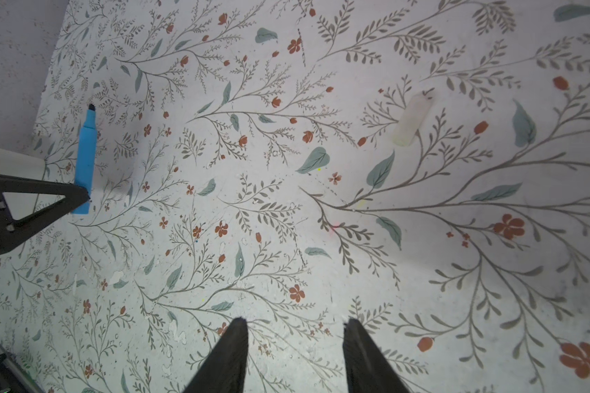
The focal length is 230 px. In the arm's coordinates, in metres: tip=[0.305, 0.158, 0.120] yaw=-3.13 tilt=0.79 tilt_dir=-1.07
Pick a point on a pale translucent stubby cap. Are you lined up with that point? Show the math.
Pale translucent stubby cap: at (412, 119)
Going straight down, the gripper lands at: (348, 292)
Offset right in the image ≈ 0.059 m
Offset up in the image ≈ 0.128 m
Image right, in the arm's axes = (cos(yaw), sin(yaw)) = (cos(-3.13), sin(-3.13)) = (-1.000, -0.012)
Image up, in the arm's axes = (-sin(yaw), cos(yaw)) = (0.012, -1.000)
Move = offset right * image right + offset up * image up = 0.059 * (-1.000, -0.012) + 0.128 * (0.012, -1.000) = (-0.057, -0.129) m
Goal = tip + move = (0.305, 0.158) + (-0.057, -0.129) = (0.248, 0.029) m
Distance to move = sqrt((-0.057)^2 + (-0.129)^2) = 0.141 m
Lined up (within 0.02 m)? 0.141 >= 0.02, so no
